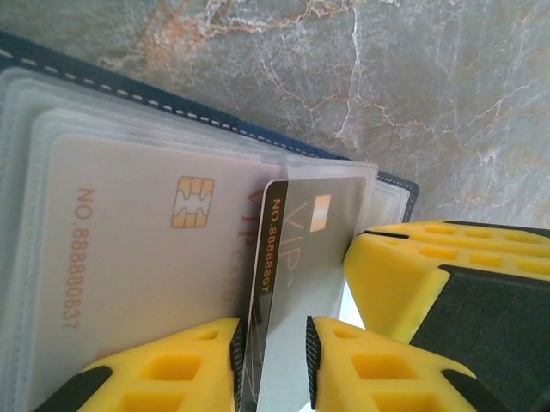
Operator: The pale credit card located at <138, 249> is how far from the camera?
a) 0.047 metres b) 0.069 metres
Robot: b) 0.069 metres
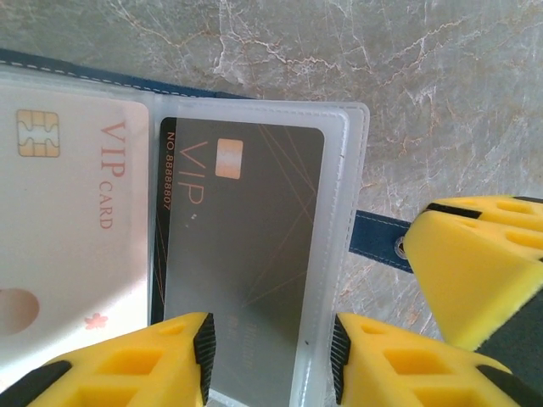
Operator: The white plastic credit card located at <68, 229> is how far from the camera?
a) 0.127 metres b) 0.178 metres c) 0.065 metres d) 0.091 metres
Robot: d) 0.091 metres
